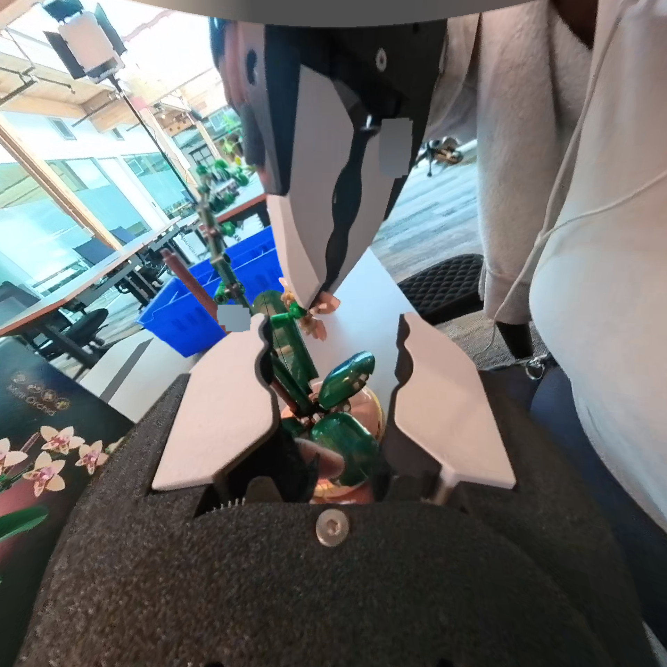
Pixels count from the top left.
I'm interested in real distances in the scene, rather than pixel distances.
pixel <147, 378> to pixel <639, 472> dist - 65.3 centimetres
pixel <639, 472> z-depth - 13.7 centimetres
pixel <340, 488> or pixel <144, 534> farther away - Pixel <340, 488>
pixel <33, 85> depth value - 416.4 centimetres
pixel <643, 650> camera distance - 4.0 centimetres
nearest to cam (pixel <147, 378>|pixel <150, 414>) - Pixel <150, 414>
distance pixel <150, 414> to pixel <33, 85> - 706.8 centimetres
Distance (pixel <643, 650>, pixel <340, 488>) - 14.4 centimetres
